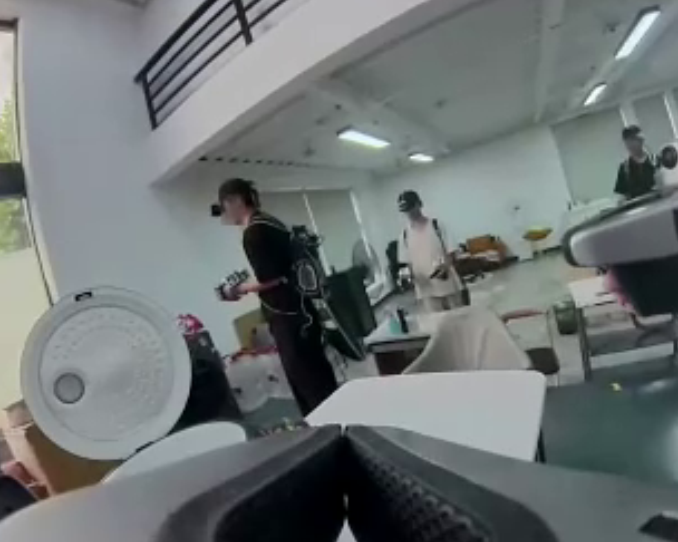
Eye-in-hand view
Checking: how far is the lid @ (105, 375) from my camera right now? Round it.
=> ~0.5 meters.
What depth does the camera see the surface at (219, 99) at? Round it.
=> ~3.1 meters.
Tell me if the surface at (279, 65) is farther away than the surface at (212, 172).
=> No.
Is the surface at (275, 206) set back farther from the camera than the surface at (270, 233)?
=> Yes.
